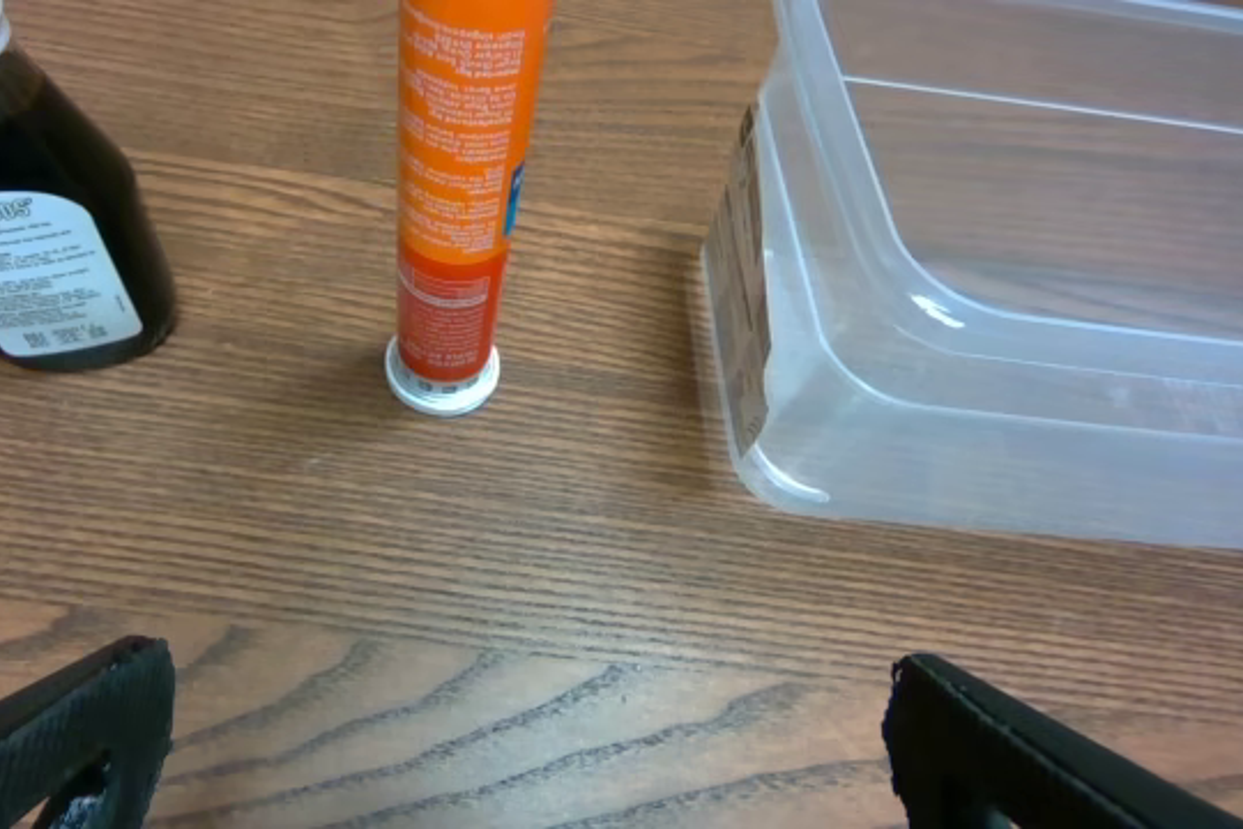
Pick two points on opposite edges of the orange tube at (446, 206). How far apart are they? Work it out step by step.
True size ~ 2.6 cm
Endpoints: (396, 204), (515, 209)
Size in pixels = sqrt((515 - 396)**2 + (209 - 204)**2) = 119 px
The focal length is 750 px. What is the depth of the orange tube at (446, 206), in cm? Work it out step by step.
Distance = focal length * true size / size in pixels = 750 * 2.6 / 119 = 16.4 cm
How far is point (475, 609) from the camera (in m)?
0.193
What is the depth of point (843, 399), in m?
0.178
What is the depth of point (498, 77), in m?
0.130
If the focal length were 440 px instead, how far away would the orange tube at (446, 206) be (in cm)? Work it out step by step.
Distance = focal length * true size / size in pixels = 440 * 2.6 / 119 = 9.6 cm
